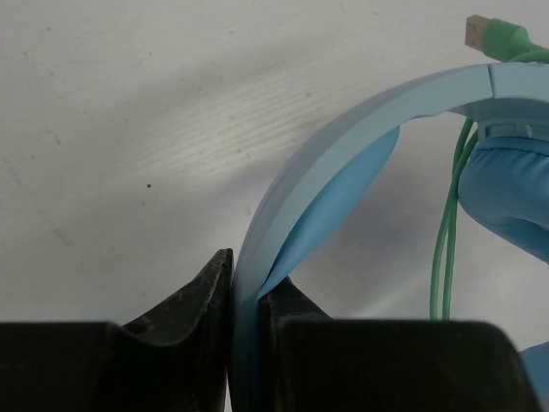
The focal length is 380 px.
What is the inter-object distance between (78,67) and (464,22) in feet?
0.91

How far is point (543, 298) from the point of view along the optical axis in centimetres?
33.0

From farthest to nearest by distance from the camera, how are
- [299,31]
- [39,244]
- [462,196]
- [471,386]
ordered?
[299,31] > [39,244] > [462,196] > [471,386]

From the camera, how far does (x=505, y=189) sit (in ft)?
0.44

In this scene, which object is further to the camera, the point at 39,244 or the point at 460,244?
the point at 460,244

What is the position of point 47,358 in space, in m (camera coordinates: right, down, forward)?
(-0.020, 0.014, 0.033)

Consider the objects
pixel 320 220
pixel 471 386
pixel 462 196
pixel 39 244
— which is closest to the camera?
pixel 471 386

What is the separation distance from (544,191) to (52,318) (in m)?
0.27

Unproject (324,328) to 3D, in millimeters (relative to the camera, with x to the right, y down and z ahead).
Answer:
(5, 11, 35)

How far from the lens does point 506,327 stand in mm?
322

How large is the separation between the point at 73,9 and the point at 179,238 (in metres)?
0.15

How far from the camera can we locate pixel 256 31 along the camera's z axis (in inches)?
10.14

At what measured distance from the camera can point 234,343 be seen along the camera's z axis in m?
0.10

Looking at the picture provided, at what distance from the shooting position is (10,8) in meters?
0.22

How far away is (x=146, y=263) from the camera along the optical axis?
0.810 feet

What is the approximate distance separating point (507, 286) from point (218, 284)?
1.004ft

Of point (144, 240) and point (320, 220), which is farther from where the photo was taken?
point (144, 240)

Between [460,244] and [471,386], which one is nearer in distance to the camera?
[471,386]

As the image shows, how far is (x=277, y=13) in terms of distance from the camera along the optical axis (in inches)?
10.26

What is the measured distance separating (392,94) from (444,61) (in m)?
0.22

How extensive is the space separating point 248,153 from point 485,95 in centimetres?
16.9

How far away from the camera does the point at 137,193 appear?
0.798 ft

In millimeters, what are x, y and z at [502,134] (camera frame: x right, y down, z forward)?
(78, -25, 133)
